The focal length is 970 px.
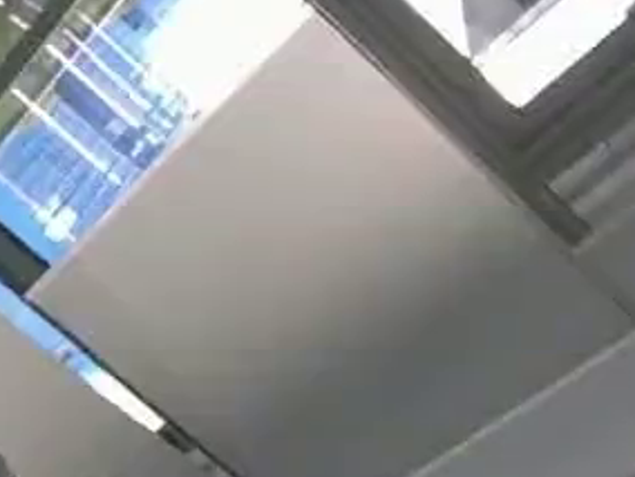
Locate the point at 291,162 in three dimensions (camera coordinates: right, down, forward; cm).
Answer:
(-8.4, -21.1, 276.4)

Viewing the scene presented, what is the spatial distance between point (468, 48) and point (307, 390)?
111.9 centimetres

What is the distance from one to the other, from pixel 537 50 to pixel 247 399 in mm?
1325

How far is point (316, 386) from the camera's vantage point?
306.9 cm

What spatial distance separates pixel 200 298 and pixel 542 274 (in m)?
0.976

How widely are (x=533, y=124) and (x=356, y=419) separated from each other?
104.0cm

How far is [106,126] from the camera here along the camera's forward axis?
291.4cm

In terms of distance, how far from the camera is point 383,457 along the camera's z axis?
10.422ft

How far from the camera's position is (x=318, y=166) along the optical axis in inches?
108.99

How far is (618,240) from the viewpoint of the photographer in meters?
2.860

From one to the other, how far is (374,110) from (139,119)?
70.7 cm

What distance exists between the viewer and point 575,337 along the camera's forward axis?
298.2cm

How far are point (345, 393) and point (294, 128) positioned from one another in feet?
2.856

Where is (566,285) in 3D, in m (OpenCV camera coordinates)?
(0.676, 0.137, 2.915)

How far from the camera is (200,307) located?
2.958m

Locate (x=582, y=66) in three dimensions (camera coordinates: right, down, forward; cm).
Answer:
(65.8, -44.0, 270.6)

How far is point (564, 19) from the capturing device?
2.712 meters

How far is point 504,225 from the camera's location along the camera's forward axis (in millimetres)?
2838
